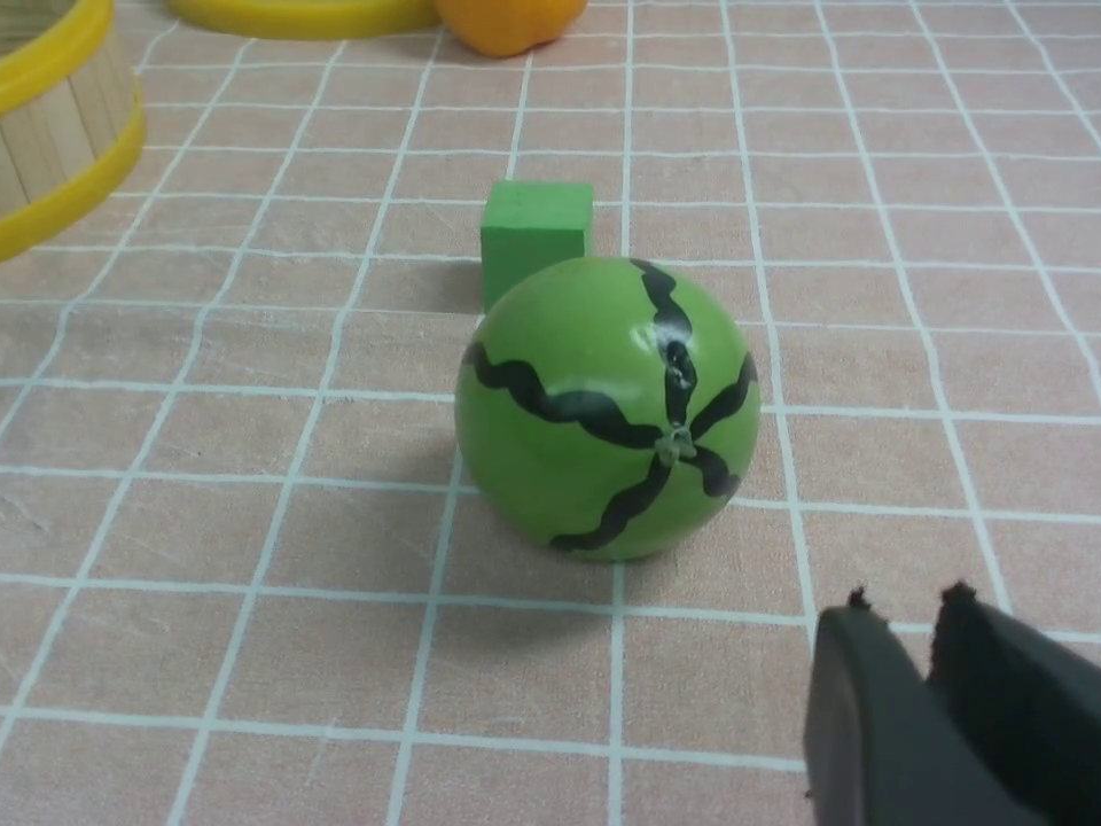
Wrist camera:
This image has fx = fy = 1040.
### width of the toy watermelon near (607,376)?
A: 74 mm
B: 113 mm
A

